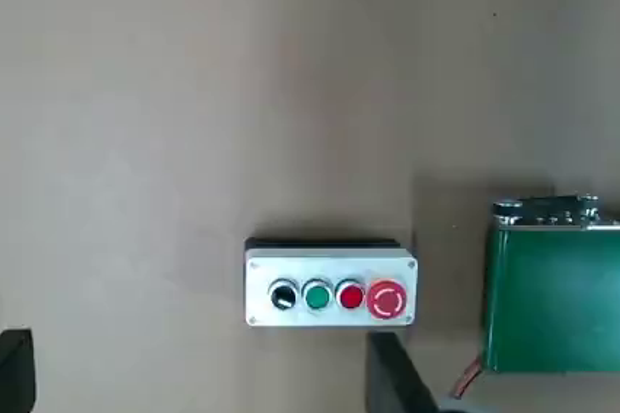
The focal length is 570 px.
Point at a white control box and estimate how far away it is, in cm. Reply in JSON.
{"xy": [297, 287], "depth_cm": 55.7}
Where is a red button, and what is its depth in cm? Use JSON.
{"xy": [387, 295], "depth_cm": 54.6}
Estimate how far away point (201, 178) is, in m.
0.611
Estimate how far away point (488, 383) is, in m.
0.650
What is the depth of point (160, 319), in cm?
63.5
